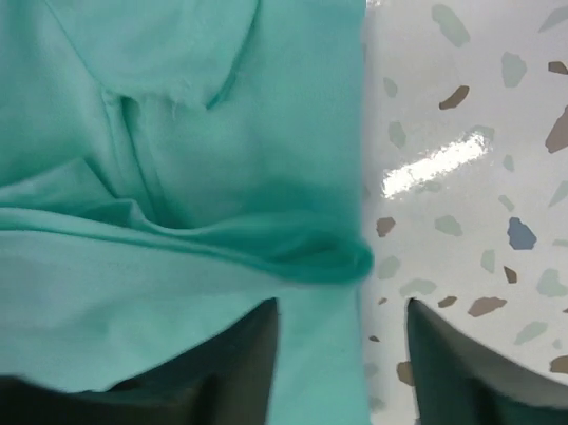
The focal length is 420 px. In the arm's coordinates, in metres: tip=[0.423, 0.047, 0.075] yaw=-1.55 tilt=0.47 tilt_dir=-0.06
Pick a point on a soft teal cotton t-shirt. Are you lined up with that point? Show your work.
Soft teal cotton t-shirt: at (181, 134)
Going straight down, the gripper lands at: (338, 259)
Error right in the image ~ -0.063 m
Error up in the image ~ 0.056 m
Image right, in the arm's axes = (cos(yaw), sin(yaw)) = (cos(-1.55), sin(-1.55)) = (0.021, -1.000)
Image up, in the arm's axes = (-sin(yaw), cos(yaw)) = (1.000, 0.021)
Move = error right * image right + error up * image up = -0.063 * (0.021, -1.000) + 0.056 * (1.000, 0.021) = (0.055, 0.064) m
New position = tip + move = (0.423, 0.047) + (0.055, 0.064) = (0.478, 0.111) m
Distance to move = sqrt(0.055**2 + 0.064**2) = 0.084 m
Lined up (within 0.02 m)? 0.084 >= 0.02, so no
